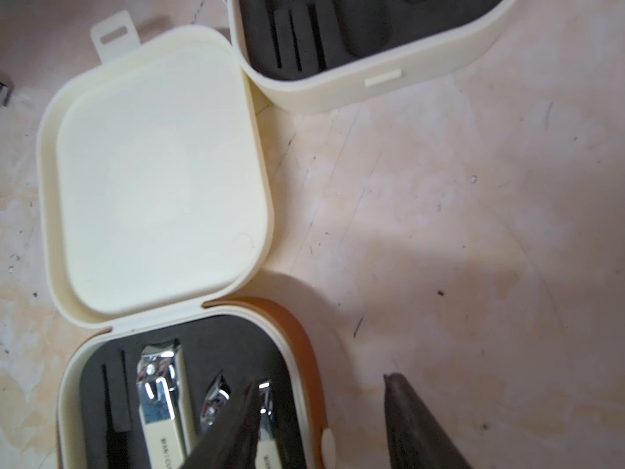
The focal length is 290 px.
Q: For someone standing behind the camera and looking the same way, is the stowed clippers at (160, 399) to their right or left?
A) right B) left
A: B)
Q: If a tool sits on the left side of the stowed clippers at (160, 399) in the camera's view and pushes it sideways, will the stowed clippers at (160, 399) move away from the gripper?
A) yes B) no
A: B)
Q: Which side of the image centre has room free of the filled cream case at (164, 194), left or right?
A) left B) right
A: B)
